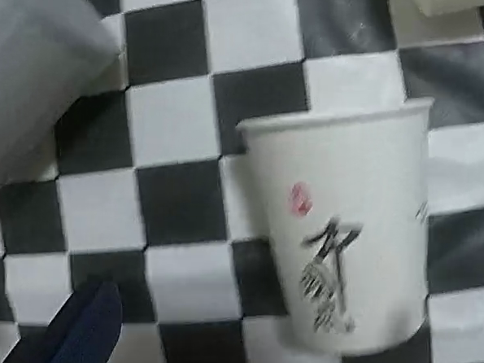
Set the gripper width for the white printed cup located at [339, 217]: how wide is it? Give it in mm. Tell me briefly.

The white printed cup located at [339, 217] measures 58 mm across.

Which lies at a shorter distance from the camera: the checkered tablecloth located at [469, 241] or the white printed cup located at [339, 217]? Use a full sentence.

Comparing the checkered tablecloth located at [469, 241] and the white printed cup located at [339, 217], the smaller distance from the camera belongs to the white printed cup.

Compute the norm of the vector from the checkered tablecloth located at [469, 241] to the white printed cup located at [339, 217]. Give it in mm. Use a full sentence.

The real-world distance between the checkered tablecloth located at [469, 241] and the white printed cup located at [339, 217] is approximately 93 mm.

